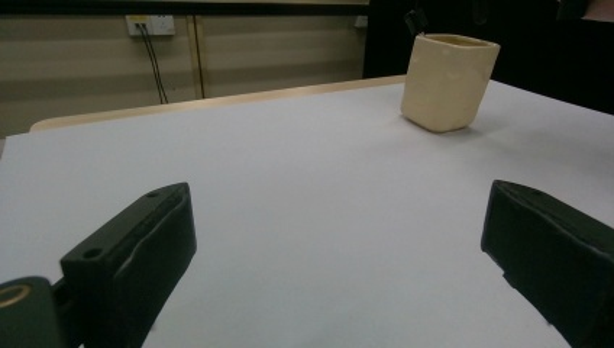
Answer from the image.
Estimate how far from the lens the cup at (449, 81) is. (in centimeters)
About 37.0 cm
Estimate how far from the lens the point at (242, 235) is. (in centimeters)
About 23.5 cm
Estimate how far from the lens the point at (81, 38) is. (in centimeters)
About 115.1 cm
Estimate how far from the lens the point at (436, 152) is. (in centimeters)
About 36.5 cm
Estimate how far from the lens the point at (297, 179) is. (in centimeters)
About 30.2 cm
